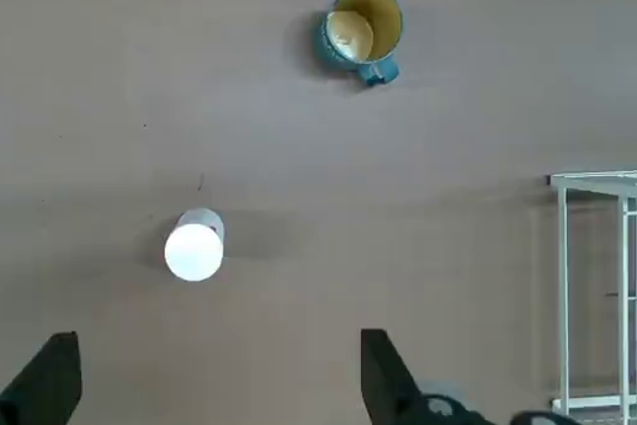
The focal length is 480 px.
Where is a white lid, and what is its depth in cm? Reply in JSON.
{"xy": [195, 248], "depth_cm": 47.2}
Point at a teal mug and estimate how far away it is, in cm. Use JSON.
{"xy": [359, 30], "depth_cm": 56.3}
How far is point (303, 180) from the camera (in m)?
0.581
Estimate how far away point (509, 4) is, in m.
0.575
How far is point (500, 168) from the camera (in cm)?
58.7
